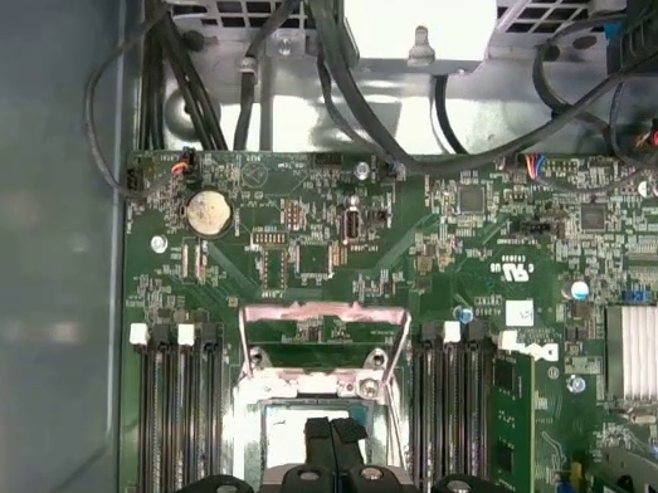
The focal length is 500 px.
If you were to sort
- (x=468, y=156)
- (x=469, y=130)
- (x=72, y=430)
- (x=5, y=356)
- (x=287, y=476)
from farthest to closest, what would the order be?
(x=469, y=130) > (x=468, y=156) > (x=72, y=430) > (x=5, y=356) > (x=287, y=476)

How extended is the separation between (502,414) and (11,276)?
0.639 ft

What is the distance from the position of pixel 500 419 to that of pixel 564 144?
13.9 cm

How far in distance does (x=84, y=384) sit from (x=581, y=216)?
233mm

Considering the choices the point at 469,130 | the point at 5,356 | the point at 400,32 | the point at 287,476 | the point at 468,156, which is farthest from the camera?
the point at 469,130

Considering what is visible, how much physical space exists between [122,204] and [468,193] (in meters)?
0.16

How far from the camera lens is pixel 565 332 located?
23.9 cm

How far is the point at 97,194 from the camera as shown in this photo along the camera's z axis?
20.3cm

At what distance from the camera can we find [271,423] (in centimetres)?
22.1

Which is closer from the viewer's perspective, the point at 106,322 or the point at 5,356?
the point at 5,356

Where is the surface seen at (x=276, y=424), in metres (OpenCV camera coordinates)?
(-0.024, 0.079, 0.220)

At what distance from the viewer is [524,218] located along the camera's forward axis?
0.24 meters

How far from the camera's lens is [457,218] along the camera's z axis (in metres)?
0.24

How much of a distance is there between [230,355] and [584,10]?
0.22 meters

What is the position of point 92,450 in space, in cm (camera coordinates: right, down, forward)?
(-9.7, 8.4, 19.8)

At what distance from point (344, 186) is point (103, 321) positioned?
0.12 metres

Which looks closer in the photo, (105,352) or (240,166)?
(105,352)

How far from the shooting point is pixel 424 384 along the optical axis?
0.756 feet

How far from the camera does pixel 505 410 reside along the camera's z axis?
0.711ft

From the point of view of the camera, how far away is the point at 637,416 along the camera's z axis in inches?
9.31

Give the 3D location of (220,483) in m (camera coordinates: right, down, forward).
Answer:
(-0.024, 0.052, 0.107)

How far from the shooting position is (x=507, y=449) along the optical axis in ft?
0.70

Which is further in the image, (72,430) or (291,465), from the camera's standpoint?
(72,430)
